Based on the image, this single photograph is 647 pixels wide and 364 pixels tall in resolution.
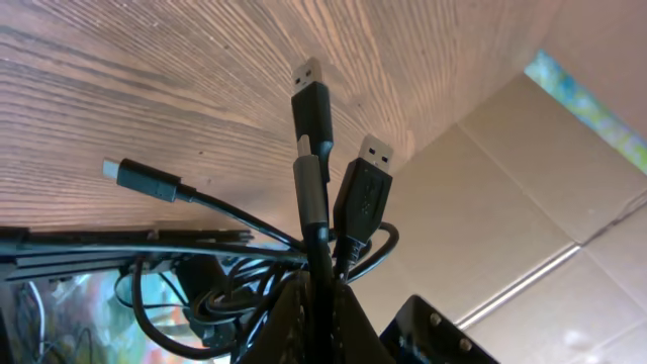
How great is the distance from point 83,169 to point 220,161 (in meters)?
0.141

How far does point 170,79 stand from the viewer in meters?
0.259

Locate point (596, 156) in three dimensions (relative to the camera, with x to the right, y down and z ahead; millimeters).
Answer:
(669, -65, 799)

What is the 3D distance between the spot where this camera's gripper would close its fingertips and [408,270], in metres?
0.875

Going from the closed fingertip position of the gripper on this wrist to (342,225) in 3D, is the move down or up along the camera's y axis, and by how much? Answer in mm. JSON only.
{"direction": "up", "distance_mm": 19}

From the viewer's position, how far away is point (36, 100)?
0.698ft

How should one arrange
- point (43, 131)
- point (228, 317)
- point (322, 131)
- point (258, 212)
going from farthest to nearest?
point (258, 212)
point (228, 317)
point (43, 131)
point (322, 131)

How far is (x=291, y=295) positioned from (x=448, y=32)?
48.6 cm

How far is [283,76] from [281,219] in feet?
1.375

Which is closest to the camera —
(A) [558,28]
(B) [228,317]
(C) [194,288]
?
(B) [228,317]

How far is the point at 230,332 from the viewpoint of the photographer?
417 millimetres

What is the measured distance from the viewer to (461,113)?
2.835 ft

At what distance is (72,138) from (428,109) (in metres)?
0.603

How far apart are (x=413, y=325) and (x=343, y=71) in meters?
0.294

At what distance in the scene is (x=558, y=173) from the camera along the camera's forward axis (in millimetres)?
820

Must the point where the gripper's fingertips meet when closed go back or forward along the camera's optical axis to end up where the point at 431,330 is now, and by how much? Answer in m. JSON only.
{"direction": "forward", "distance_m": 0.103}

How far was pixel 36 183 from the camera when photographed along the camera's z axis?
0.867 ft

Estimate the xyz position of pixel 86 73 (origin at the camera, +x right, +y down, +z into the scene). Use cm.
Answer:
(-15.9, -7.3, 21.7)

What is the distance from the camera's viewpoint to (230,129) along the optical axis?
358 millimetres

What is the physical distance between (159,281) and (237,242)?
16.1 centimetres

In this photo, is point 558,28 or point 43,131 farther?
point 558,28

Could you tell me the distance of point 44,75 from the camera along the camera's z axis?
20.3cm

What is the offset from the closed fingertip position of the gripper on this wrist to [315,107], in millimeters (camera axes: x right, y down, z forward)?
(-2, -60, 20)

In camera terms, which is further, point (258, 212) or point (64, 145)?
point (258, 212)

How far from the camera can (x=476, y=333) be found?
0.840 m

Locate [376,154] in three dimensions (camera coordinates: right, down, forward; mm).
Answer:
(20, -11, 127)

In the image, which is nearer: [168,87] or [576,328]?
[168,87]
